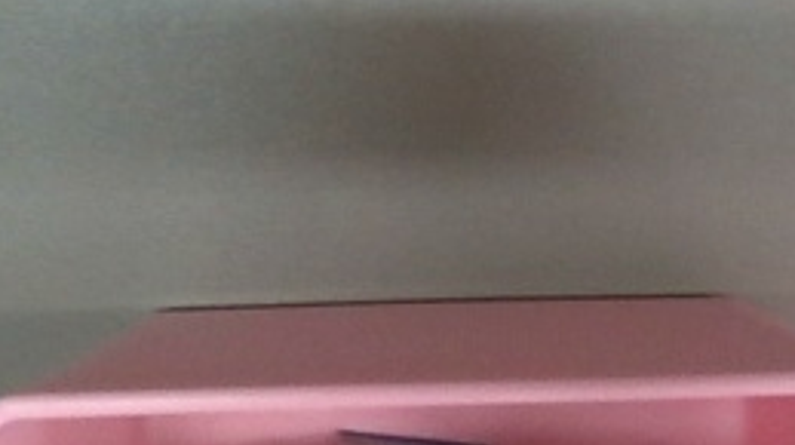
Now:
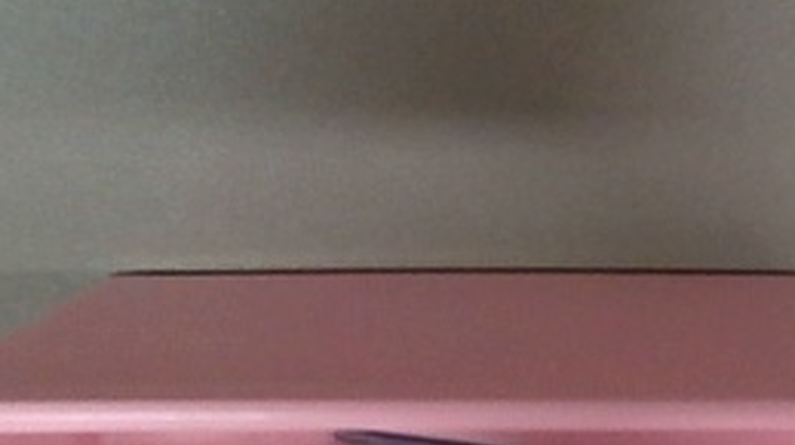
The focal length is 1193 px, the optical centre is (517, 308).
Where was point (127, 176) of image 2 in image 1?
[169, 230]
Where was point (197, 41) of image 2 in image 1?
[226, 122]
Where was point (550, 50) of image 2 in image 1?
[505, 124]
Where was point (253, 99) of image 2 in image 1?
[270, 167]
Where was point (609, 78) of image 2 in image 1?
[552, 144]
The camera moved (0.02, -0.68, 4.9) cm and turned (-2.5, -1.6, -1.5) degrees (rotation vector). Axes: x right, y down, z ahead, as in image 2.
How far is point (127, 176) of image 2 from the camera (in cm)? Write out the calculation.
Same point in image 1: (169, 230)
Lens distortion: small
With the camera's turn undone = (169, 230) rotated by (2.5, 1.6, 1.5) degrees = (206, 170)
Shift in x = 206 - 127 = 79 px
Pixels from centre = 206 - 517 = -311 px
Depth = (focal length × move right - pixels from centre × move ahead) / shift = (1193 × 0.02 - (-311) × 4.9) / 79 = (23.86 - (-1523.9)) / 79 = 1547.76 / 79 = 19.6 cm
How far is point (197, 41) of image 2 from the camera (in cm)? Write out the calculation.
Same point in image 1: (226, 122)
Lens distortion: small
With the camera's turn undone = (226, 122) rotated by (2.5, 1.6, 1.5) degrees = (265, 62)
Shift in x = 265 - 197 = 68 px
Pixels from centre = 265 - 517 = -252 px
Depth = (focal length × move right - pixels from centre × move ahead) / shift = (1193 × 0.02 - (-252) × 4.9) / 68 = (23.86 - (-1234.8)) / 68 = 1258.66 / 68 = 18.5 cm
